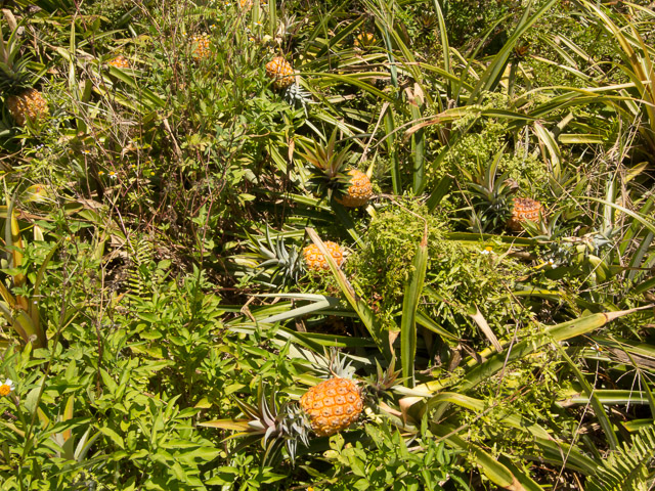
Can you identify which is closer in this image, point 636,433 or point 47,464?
point 47,464

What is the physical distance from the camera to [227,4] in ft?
8.87

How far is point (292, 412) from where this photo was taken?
163 cm

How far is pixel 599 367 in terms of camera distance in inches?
83.4

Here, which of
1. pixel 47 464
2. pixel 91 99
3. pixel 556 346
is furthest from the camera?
pixel 91 99

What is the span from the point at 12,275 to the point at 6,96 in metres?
1.31

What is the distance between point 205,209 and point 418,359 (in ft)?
3.80

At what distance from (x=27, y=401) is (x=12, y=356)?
0.15m

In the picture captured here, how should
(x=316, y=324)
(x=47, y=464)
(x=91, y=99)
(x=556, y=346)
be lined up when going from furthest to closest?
(x=91, y=99) → (x=316, y=324) → (x=556, y=346) → (x=47, y=464)

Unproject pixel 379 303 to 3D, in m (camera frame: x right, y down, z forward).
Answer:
(0.22, 0.24, 2.03)

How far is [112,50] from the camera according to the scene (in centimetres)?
291

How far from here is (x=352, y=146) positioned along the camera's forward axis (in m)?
2.86

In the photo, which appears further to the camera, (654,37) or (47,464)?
(654,37)

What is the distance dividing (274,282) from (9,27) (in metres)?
2.33

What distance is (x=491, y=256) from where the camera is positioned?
206 centimetres

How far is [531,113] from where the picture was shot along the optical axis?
2625 millimetres

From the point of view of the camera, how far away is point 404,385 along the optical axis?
1937mm

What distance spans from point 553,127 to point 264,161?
1.73 m

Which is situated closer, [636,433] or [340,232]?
[636,433]

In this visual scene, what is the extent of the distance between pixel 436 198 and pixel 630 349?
105cm

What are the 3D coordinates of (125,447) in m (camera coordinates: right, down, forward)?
(-0.60, 0.60, 1.45)

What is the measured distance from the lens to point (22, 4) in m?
3.17

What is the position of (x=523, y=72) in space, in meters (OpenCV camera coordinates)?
(1.22, -1.08, 3.04)
